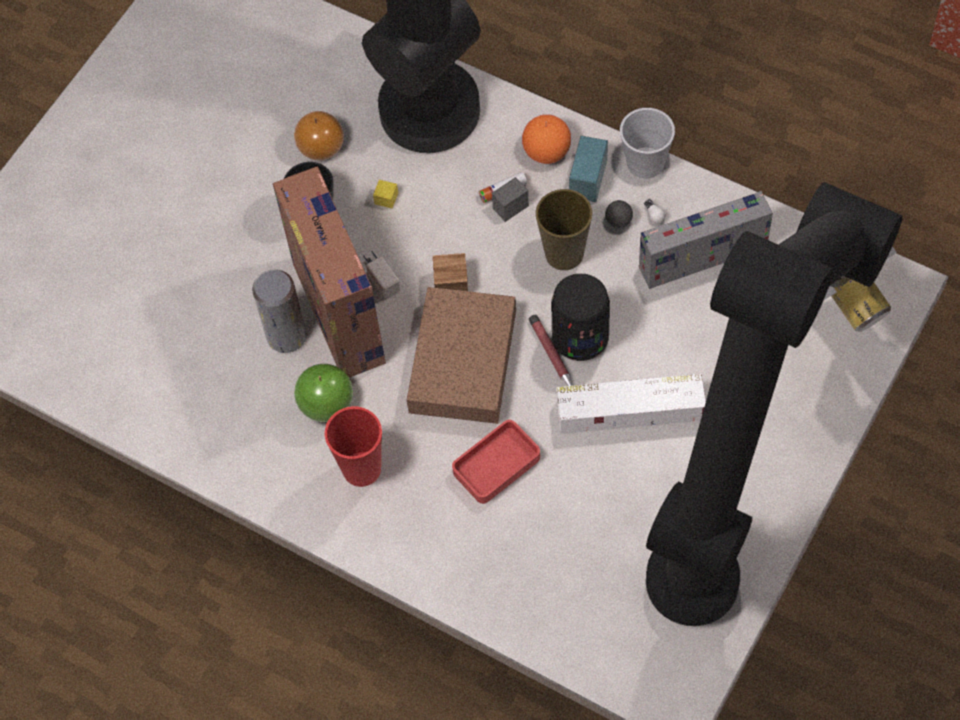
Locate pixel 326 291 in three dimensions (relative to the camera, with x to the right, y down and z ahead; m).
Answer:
(-0.184, -0.082, 2.380)

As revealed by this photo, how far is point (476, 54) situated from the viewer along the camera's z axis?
3.88 meters

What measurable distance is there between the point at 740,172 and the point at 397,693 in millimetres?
1185

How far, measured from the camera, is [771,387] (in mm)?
2036

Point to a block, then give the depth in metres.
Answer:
(385,194), 2.648 metres

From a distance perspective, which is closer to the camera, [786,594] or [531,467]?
[531,467]

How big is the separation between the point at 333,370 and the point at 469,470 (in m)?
0.21

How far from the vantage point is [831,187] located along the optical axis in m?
2.17

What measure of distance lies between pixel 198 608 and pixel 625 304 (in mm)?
1145

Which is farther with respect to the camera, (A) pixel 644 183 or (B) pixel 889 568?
(B) pixel 889 568

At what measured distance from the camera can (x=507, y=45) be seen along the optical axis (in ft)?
12.74

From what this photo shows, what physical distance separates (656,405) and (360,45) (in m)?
0.71

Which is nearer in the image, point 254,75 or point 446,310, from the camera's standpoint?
point 446,310

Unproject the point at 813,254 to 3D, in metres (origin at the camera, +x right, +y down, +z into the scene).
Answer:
(0.336, -0.106, 1.997)

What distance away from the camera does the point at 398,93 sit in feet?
8.78

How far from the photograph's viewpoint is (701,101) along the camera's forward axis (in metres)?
3.80

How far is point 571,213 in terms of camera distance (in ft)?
8.48

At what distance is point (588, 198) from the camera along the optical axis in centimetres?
265.3

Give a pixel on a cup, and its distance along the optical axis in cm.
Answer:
[646, 141], 268.1 cm
